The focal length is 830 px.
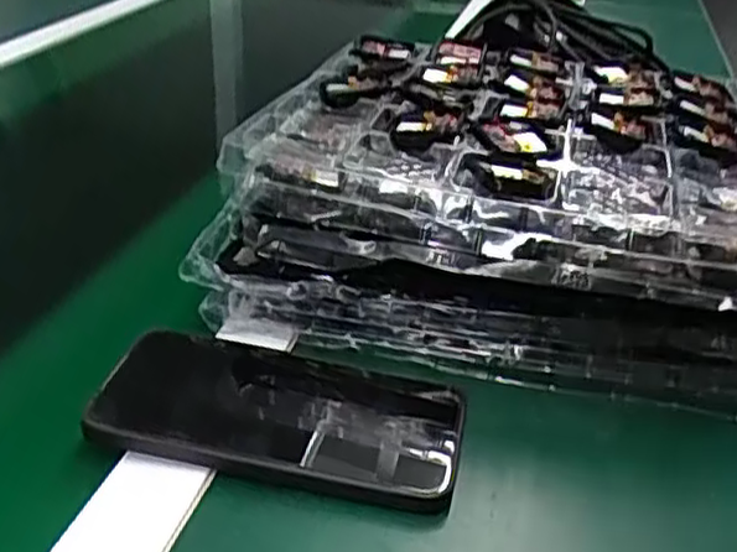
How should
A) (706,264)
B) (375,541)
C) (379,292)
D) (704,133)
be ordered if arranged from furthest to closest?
(704,133) > (379,292) > (706,264) > (375,541)

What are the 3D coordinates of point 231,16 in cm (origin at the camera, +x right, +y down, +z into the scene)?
(-24.4, -46.1, 147.5)

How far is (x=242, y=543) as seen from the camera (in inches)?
12.68

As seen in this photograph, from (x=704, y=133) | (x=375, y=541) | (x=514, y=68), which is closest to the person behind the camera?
(x=375, y=541)

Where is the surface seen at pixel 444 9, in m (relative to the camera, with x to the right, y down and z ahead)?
(0.119, -0.422, 1.308)

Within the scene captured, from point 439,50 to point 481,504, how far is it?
0.36 metres

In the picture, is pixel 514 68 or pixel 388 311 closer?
pixel 388 311

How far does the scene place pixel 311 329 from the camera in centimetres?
43.1

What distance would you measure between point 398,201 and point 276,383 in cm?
12.7

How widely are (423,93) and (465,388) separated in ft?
0.62

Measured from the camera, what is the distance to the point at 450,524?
33.5 centimetres

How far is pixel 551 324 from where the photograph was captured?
399 mm

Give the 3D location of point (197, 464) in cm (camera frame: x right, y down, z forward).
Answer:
(-7.2, 8.0, 35.1)

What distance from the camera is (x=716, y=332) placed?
39.1 cm

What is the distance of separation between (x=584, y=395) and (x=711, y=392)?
0.197ft

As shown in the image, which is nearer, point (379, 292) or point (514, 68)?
point (379, 292)

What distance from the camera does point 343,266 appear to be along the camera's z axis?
1.344 feet

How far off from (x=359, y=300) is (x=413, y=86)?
16.1cm

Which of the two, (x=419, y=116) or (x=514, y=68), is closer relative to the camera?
(x=419, y=116)

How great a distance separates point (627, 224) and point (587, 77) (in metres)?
0.21

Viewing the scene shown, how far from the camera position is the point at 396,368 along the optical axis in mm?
427

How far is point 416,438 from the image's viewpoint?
1.498ft

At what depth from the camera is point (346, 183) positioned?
415 millimetres
